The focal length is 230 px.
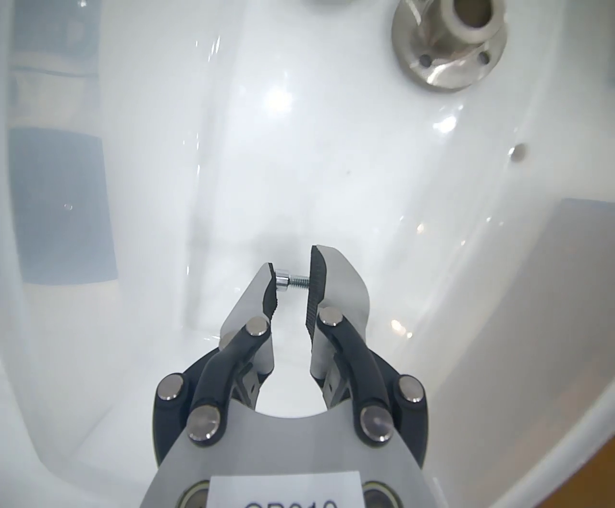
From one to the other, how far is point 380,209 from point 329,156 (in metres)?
0.046

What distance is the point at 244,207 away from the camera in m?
0.148

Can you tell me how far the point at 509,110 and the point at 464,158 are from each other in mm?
36

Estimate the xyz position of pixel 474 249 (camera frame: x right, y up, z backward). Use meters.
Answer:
(0.114, 0.000, -0.145)

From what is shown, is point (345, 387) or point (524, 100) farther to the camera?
point (524, 100)

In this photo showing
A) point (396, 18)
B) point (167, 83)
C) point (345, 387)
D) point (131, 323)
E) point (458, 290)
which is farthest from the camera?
point (131, 323)

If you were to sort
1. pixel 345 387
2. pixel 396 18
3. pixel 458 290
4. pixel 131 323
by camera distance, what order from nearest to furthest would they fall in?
pixel 345 387 → pixel 396 18 → pixel 458 290 → pixel 131 323

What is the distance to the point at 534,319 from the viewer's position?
0.123 metres

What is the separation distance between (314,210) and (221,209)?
6.0cm

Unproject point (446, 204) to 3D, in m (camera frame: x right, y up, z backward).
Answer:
(0.093, 0.029, -0.142)

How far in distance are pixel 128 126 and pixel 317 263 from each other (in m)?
0.139

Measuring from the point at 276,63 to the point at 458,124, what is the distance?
0.360ft

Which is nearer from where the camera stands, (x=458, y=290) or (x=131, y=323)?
(x=458, y=290)

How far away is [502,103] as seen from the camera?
0.122 m

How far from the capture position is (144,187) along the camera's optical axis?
14.5 centimetres

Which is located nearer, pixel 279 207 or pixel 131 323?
pixel 279 207

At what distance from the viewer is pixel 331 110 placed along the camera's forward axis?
13.0cm

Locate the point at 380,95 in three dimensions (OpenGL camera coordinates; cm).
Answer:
(4.6, 8.7, -12.6)

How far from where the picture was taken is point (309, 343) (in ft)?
0.589

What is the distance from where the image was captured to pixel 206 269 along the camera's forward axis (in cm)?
16.2

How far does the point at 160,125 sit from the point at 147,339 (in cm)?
15.7

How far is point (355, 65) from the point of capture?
0.399ft

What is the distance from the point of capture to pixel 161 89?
0.418 feet
